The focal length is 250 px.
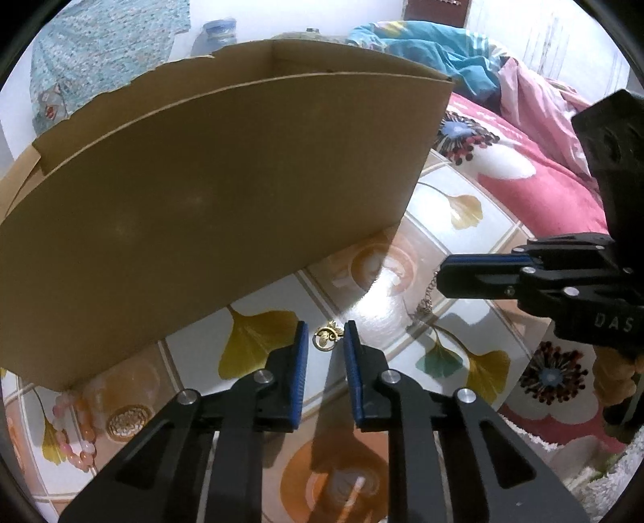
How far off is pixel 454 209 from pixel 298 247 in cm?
14.8

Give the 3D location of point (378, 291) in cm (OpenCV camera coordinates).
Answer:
(3.4, 1.2, 14.9)

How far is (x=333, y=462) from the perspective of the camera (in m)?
0.094

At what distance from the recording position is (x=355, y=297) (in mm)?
146

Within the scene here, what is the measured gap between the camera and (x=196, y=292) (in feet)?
0.356

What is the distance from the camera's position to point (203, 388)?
0.358ft

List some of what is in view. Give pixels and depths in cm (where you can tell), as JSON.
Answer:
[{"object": "small gold earring", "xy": [328, 336], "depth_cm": 13.1}, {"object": "open cardboard box", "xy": [209, 193], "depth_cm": 7.2}, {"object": "round gold brooch", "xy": [129, 423]}, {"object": "patterned tablecloth", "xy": [463, 209], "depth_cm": 19.1}, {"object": "pink bead bracelet", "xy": [77, 435]}, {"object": "chain", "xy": [427, 300]}]

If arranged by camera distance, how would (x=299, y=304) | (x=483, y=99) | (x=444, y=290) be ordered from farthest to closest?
(x=483, y=99) → (x=299, y=304) → (x=444, y=290)

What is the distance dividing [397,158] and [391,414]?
116mm

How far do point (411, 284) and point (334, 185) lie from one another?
0.084m

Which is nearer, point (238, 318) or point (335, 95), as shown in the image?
point (335, 95)

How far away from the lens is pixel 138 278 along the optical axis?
78mm

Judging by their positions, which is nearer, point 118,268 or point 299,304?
point 118,268

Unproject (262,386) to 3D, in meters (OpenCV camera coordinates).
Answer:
(-0.020, 0.038, 0.073)

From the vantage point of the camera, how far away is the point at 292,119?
6.7cm

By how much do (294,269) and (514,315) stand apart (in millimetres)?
164

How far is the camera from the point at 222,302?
0.130 m

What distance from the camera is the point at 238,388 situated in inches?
2.81
